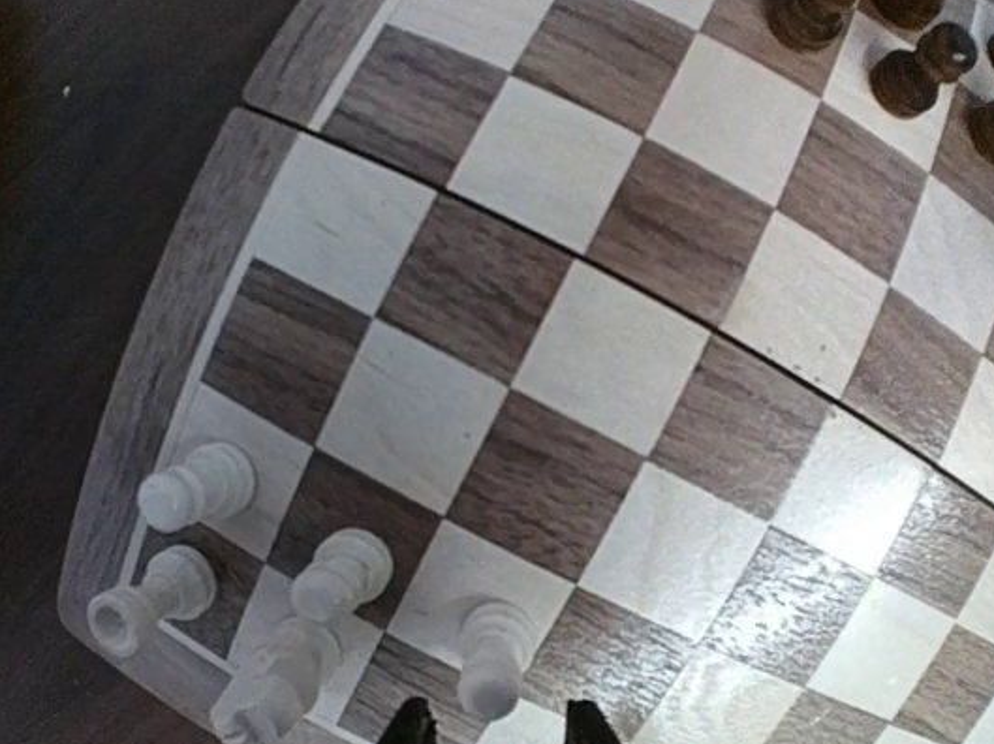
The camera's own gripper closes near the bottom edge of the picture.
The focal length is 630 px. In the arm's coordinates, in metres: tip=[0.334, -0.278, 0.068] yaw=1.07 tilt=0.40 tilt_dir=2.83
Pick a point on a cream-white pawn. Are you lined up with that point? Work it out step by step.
Cream-white pawn: pixel (179, 587)
Going straight down, the gripper lands at: (505, 703)
Gap right in the picture ≈ -0.072 m
Gap up in the picture ≈ 0.012 m
Picture right, in the arm's axes = (cos(yaw), sin(yaw)) = (cos(1.07), sin(1.07)) = (0.480, 0.877)
Picture up, in the arm's axes = (-sin(yaw), cos(yaw)) = (-0.877, 0.480)
Move = gap right × picture right + gap up × picture up = -0.072 × (0.480, 0.877) + 0.012 × (-0.877, 0.480) = (-0.045, -0.057) m
Target = tip + move = (0.334, -0.278) + (-0.045, -0.057) = (0.289, -0.335) m
Length of the move = √((-0.045)² + (-0.057)²) = 0.073 m
Lined up (within 0.02 m)? 0.073 ≥ 0.02, so no
